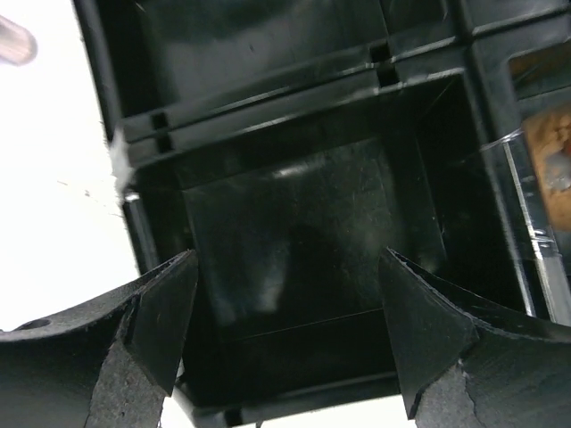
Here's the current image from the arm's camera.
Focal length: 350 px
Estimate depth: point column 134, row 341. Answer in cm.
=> 8.8
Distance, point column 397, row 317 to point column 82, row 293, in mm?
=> 211
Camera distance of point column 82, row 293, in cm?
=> 23.4
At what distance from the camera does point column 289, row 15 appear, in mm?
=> 213
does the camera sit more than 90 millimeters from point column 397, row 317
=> yes
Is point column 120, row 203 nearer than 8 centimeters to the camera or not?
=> no
